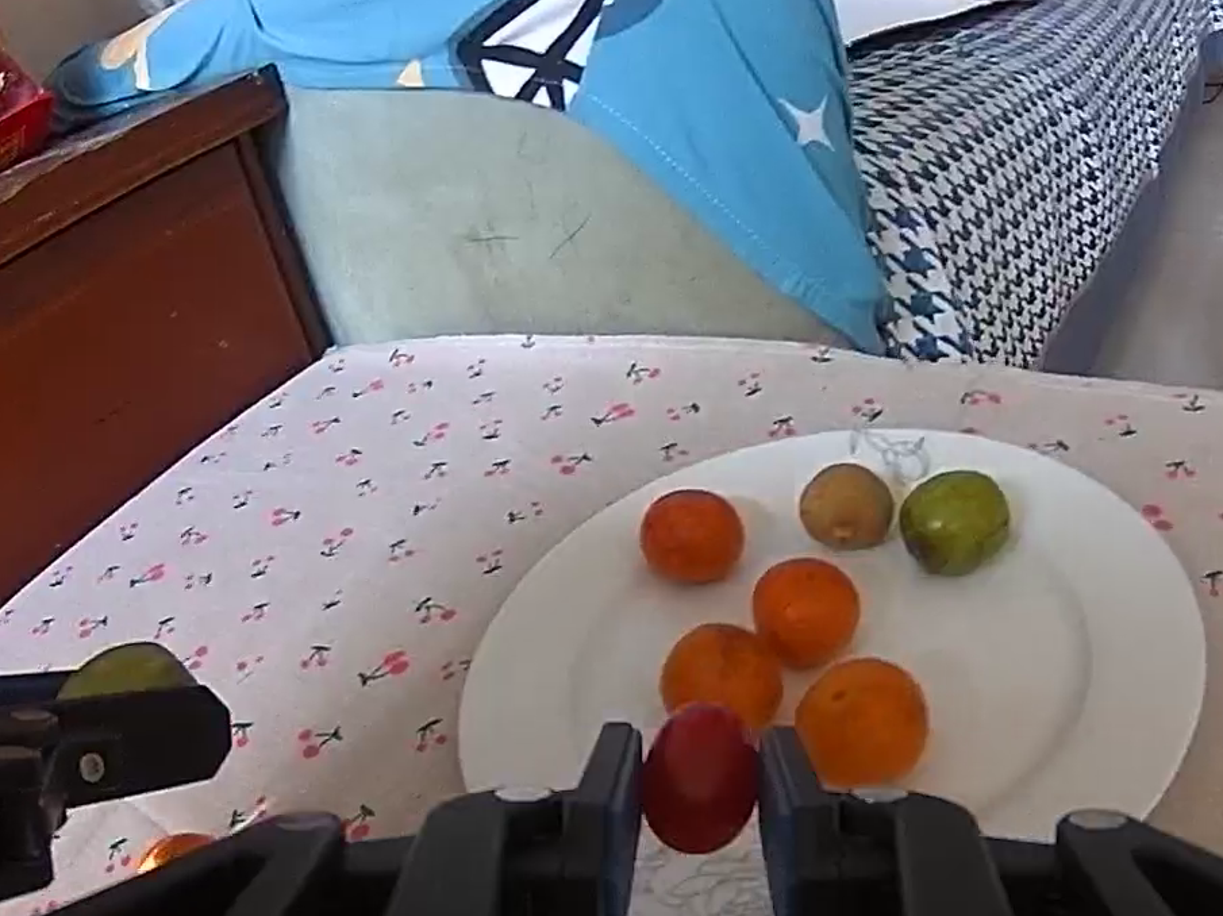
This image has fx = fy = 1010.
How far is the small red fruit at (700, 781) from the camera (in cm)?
14.0
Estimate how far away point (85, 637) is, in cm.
36.4
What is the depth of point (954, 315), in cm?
48.6
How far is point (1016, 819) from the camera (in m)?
0.216
